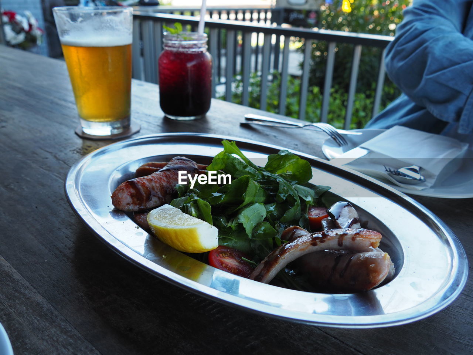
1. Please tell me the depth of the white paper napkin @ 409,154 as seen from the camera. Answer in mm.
715
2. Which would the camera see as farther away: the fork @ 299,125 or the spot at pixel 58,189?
fork @ 299,125
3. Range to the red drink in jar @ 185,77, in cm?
81.9
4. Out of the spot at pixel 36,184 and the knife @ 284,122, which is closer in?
spot at pixel 36,184
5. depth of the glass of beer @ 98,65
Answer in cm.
73.8
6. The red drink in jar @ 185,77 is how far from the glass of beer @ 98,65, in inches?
5.0
